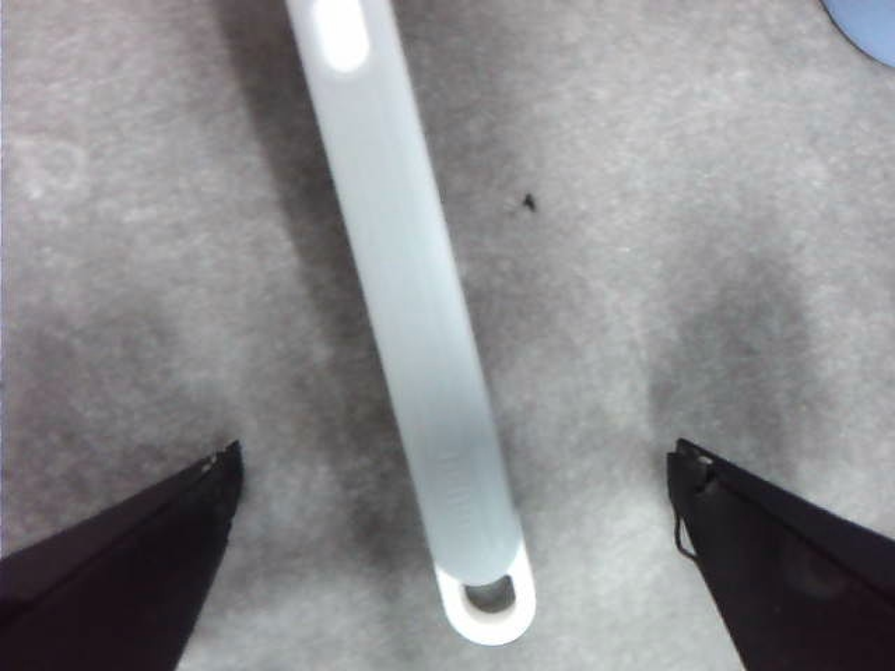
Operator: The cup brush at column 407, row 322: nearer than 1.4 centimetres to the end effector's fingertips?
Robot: no
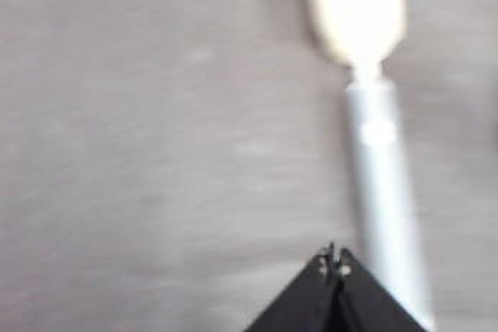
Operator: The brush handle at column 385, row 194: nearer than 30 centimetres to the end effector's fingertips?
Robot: yes
